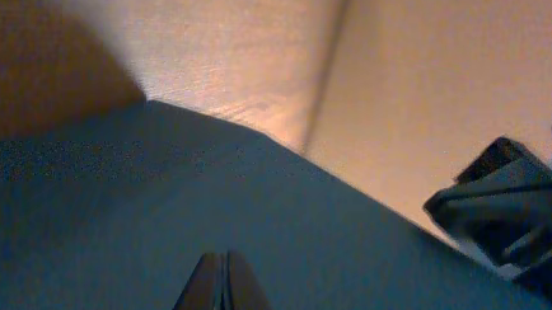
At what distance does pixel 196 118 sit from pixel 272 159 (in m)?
0.065

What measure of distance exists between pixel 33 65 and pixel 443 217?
0.222 meters

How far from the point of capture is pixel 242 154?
0.236 m

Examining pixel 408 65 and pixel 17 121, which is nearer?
pixel 17 121

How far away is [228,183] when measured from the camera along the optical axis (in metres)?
0.200

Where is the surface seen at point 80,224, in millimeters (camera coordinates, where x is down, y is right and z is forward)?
(25, -69, 141)

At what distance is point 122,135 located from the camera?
21.8 cm

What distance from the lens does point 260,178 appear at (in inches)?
8.41

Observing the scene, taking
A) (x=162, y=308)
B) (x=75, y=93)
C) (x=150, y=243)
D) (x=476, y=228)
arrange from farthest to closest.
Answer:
(x=476, y=228) → (x=75, y=93) → (x=150, y=243) → (x=162, y=308)

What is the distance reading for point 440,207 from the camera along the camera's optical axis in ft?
0.771

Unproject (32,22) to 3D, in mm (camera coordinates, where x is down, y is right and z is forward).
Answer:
(-59, -108, 169)

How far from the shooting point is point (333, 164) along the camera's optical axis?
887 millimetres

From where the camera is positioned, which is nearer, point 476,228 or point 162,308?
point 162,308

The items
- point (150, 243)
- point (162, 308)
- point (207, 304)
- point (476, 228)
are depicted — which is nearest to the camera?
point (207, 304)

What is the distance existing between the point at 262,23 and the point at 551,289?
0.316 meters

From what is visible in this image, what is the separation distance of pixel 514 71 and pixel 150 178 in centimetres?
74.1

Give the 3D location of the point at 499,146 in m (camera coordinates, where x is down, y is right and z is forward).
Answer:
(-0.006, 0.148, 0.293)

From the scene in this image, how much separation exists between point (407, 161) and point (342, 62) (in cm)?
23.0

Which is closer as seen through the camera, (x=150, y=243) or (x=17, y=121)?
(x=150, y=243)

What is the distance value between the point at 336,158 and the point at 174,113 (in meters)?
0.643

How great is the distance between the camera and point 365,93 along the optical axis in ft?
2.730

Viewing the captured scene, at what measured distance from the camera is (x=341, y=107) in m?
0.854

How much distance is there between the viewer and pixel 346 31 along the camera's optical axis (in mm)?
819
